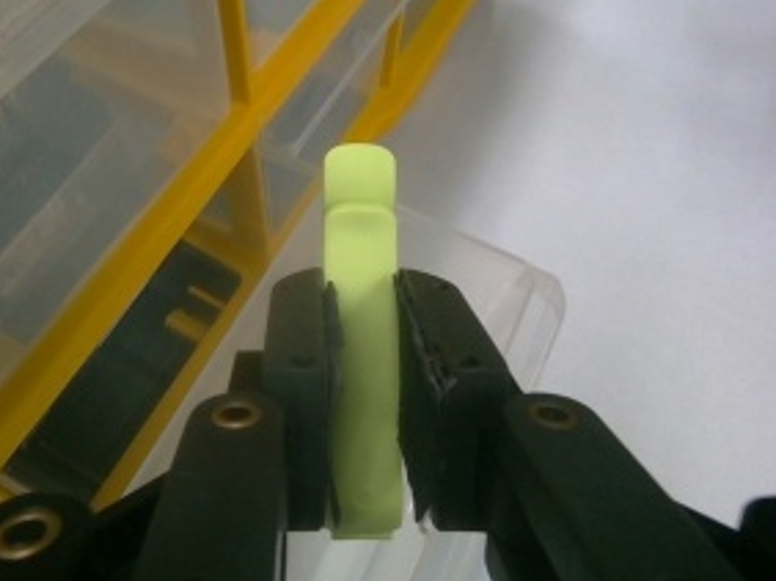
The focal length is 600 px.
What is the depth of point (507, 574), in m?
0.07
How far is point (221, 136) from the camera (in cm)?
17.0
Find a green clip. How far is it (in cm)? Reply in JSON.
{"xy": [361, 367], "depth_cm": 9.0}
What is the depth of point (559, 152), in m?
0.32
